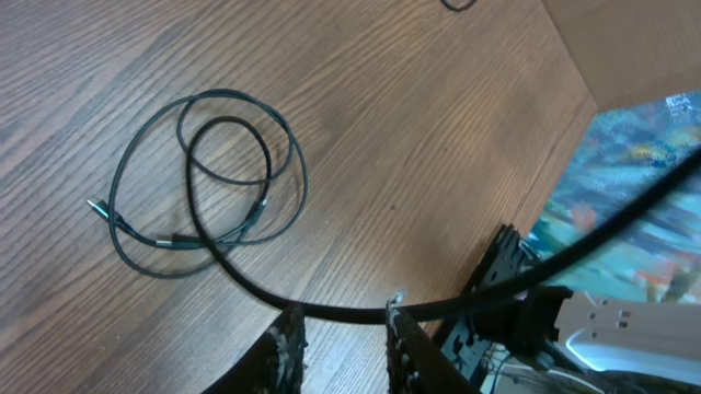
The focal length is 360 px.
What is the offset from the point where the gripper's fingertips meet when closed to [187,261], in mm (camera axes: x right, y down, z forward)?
(-160, 29, 254)

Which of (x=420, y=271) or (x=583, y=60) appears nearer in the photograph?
(x=420, y=271)

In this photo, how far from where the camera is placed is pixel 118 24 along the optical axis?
33.4cm

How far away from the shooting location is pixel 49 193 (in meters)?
0.301

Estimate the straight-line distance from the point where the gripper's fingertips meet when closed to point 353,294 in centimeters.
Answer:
35.1

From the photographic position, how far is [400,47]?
499 mm

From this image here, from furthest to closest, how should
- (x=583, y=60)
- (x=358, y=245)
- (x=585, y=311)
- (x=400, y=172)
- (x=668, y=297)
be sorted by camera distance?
(x=668, y=297) > (x=583, y=60) > (x=400, y=172) > (x=358, y=245) > (x=585, y=311)

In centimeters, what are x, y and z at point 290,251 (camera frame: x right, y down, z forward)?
(-6.8, 6.1, 40.1)

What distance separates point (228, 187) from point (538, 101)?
57.1 centimetres

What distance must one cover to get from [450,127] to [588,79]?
0.411m

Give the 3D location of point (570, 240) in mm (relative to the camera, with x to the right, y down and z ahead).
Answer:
(686, 134, 1109)

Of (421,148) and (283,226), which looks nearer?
(283,226)

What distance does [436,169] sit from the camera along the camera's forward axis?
0.515 meters

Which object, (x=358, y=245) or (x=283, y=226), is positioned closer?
(x=283, y=226)

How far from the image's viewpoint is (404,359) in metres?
0.071

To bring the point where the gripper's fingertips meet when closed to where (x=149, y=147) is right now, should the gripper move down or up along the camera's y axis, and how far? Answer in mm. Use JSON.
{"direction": "up", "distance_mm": 82}

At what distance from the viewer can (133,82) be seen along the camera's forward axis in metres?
0.337

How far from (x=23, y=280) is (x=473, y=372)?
49.9 centimetres

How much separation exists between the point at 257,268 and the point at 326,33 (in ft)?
0.973

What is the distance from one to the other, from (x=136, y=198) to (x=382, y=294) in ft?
0.981

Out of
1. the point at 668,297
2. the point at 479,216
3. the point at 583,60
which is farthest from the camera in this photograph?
the point at 668,297

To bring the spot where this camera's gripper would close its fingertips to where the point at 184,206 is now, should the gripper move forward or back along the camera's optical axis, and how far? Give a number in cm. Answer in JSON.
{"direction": "forward", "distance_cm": 25.6}

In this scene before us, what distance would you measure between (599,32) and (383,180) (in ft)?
1.768

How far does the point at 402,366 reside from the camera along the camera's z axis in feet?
0.243

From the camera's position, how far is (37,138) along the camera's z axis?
0.983 feet

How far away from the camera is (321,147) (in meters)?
0.429

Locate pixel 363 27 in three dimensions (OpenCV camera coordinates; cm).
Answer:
(1.5, -22.5, 47.1)
